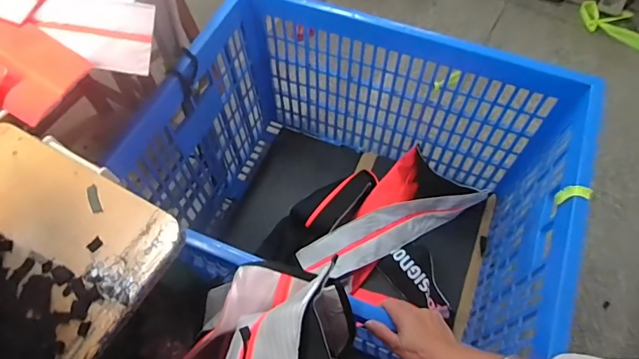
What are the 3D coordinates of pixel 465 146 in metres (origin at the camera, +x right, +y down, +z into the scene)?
(0.388, -0.087, 1.115)

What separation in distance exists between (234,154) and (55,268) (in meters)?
0.742

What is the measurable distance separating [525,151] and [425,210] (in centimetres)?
29.0

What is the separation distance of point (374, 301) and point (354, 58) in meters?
0.604

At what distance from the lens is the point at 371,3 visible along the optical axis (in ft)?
5.667

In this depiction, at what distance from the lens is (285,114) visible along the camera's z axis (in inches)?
51.21

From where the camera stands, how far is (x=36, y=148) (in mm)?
562

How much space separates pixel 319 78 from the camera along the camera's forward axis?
44.26 inches

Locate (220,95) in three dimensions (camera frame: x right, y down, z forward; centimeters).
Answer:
(-24.0, -20.5, 101.8)

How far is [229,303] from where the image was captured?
542 mm

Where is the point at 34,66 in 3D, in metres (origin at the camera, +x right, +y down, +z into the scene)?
(-0.413, -0.163, 0.610)

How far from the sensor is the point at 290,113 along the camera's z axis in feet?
4.222

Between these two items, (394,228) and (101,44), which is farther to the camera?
(394,228)

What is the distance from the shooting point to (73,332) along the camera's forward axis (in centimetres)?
44.9

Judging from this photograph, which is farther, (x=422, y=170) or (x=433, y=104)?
(x=422, y=170)

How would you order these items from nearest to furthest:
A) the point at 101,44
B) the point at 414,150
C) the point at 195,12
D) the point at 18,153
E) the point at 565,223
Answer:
the point at 18,153 < the point at 101,44 < the point at 565,223 < the point at 414,150 < the point at 195,12

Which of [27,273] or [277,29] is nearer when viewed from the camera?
[27,273]

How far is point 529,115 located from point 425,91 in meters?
0.238

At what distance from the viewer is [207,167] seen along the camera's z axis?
1.086 meters

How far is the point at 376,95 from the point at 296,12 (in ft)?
0.937

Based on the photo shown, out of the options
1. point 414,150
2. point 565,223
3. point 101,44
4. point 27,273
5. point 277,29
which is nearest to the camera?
point 27,273

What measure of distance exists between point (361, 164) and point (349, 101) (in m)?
0.216

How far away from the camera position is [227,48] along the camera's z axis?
0.988 metres
